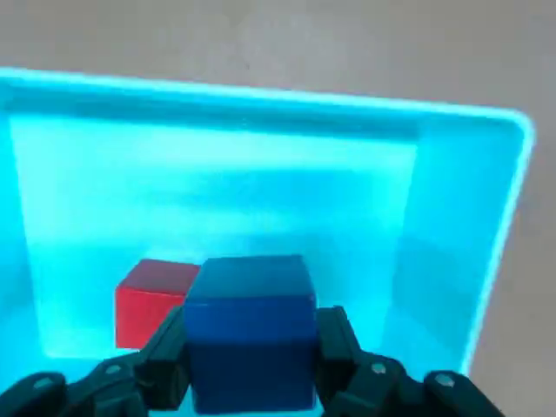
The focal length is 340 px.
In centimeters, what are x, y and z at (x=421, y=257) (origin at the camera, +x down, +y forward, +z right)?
(3.5, 24.1, 10.4)

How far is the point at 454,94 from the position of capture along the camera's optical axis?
249 mm

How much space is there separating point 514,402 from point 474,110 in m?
0.33

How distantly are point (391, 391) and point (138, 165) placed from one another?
22.7 cm

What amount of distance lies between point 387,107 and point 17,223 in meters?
0.27

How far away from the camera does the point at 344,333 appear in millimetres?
116

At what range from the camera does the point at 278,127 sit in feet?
0.81

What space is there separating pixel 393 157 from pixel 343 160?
1.54 inches

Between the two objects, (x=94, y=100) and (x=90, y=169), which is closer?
(x=94, y=100)

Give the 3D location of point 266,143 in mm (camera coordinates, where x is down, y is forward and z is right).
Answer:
(-48, 251, -8)

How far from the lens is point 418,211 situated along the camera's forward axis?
0.25 metres

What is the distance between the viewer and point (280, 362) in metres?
0.12

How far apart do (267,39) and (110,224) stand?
7.17 inches

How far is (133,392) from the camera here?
89 millimetres

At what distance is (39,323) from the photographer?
0.28m

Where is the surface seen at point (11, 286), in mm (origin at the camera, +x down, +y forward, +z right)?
(60, 255, -203)

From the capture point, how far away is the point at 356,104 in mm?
155

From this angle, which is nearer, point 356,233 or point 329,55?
point 329,55

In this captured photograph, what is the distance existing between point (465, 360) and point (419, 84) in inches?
7.38

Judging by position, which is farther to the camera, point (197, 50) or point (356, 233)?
point (356, 233)

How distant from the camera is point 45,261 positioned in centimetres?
27.0
